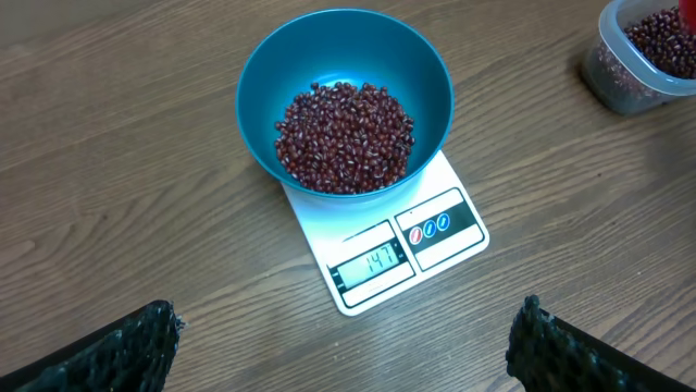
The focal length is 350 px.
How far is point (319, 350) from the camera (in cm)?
30.8
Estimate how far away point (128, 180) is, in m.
0.362
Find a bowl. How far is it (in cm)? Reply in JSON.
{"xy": [353, 47], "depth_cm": 32.7}
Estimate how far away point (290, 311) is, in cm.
31.8
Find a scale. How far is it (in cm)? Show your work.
Location: (389, 239)
Opposite edges: (313, 253), (459, 180)
Apparent span = √((459 − 313)² + (253 − 180)²) = 163 px
True span ≈ 15.3 cm
Depth = focal length × true span ÷ apparent span = 350 × 15.3 ÷ 163 = 32.9 cm
